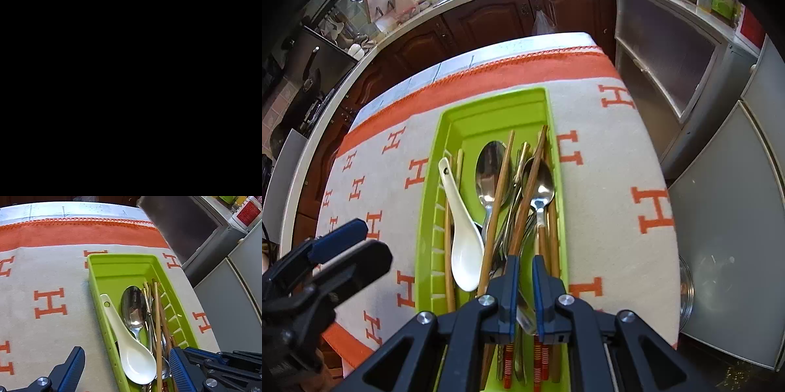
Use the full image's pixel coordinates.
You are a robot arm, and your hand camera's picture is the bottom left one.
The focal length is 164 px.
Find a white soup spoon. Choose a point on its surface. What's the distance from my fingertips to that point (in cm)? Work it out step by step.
Where the fingertips would meet: at (124, 351), depth ~ 13.1 cm
White soup spoon: at (133, 357), depth ~ 20.1 cm
Ahead = object depth - fingertip depth = 20.1 - 13.1 = 7.0 cm
Right of the fingertips ~ 1.2 cm
Down from the fingertips ~ 2.6 cm
Total distance = sqrt(ahead**2 + right**2 + down**2) = sqrt(7.0**2 + 1.2**2 + 2.6**2) = 7.6 cm
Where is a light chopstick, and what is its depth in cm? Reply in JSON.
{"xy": [159, 368], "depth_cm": 19.1}
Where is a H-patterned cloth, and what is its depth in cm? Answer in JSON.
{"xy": [19, 320], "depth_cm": 18.7}
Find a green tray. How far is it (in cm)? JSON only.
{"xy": [120, 256], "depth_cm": 23.8}
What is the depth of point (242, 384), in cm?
9.2
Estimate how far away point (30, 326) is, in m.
0.189
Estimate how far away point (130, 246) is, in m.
0.324
